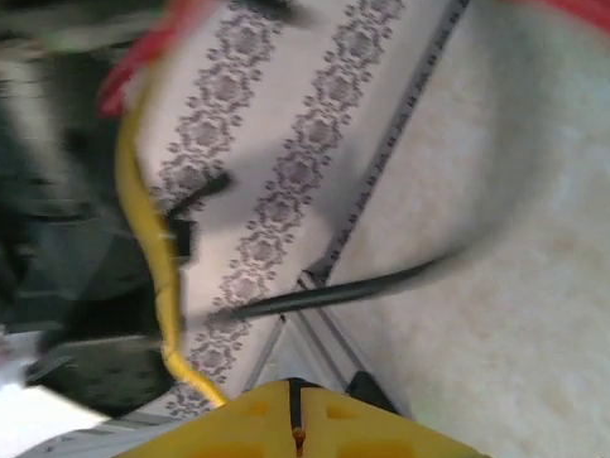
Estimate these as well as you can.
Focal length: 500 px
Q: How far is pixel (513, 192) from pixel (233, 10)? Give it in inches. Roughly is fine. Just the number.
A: 14
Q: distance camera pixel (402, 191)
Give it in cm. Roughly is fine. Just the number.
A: 57
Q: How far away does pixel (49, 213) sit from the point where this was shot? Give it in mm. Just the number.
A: 178
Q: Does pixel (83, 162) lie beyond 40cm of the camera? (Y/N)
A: N
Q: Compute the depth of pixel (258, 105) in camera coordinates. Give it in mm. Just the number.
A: 613
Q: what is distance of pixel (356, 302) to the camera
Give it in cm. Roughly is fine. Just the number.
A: 58
